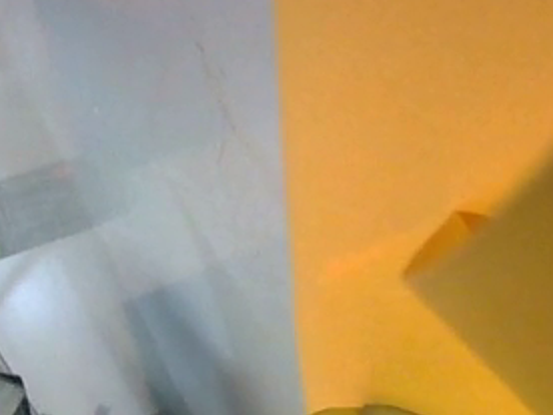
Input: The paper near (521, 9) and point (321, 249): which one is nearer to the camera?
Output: paper near (521, 9)
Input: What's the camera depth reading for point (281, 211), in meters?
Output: 0.107
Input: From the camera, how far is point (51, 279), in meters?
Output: 0.310
